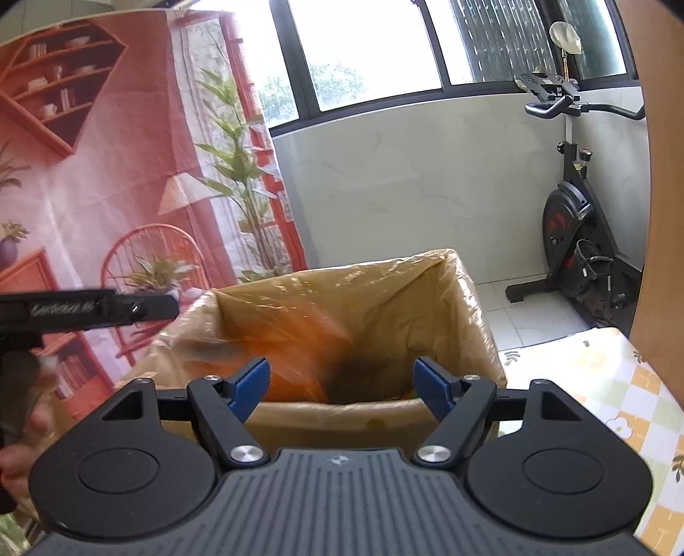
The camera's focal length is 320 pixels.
Ranking the plastic liner near x=324, y=277 and the spot at pixel x=334, y=234 by distance from the camera, which comes out farther?
=> the spot at pixel x=334, y=234
What is the depth separation between the patterned desk cloth near x=599, y=385 and the spot at pixel x=472, y=227, the farther of the two? Use metres. Roughly is fine.
=> 1.1 m
Need depth of the spot at pixel x=493, y=278 from the camera. Use metres. Roughly is fine.
=> 1.6 m
Is the spot at pixel x=561, y=169 further back in the scene than the spot at pixel x=293, y=78? (yes/no)
=> no
Distance of the spot at pixel x=505, y=332 from the lens? Use metres. Roughly is fine.
=> 1.2 m
What is the distance between the camera and the spot at pixel x=216, y=123? Use metres. Roughly is fine.
=> 1.1 m
What distance is there between the plastic liner near x=324, y=277 and the patterned desk cloth near x=599, y=385? Use metres. Roughly is fine.
=> 0.4 m
